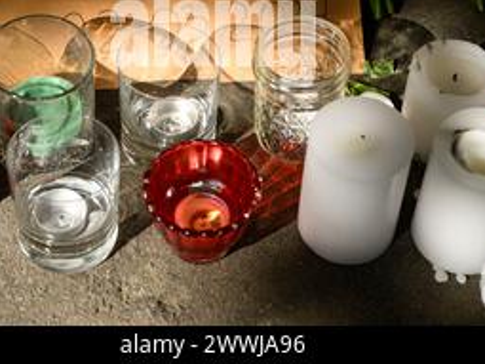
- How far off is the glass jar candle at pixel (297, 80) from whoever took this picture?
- 1.28 m
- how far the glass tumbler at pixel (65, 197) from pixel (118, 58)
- 0.11 m
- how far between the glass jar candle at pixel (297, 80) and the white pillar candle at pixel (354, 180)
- 0.15 m
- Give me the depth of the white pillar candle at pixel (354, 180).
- 1.14 m
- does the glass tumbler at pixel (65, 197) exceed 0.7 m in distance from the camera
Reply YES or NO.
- YES
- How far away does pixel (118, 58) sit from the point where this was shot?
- 1.27 m
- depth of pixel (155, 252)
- 1.22 m
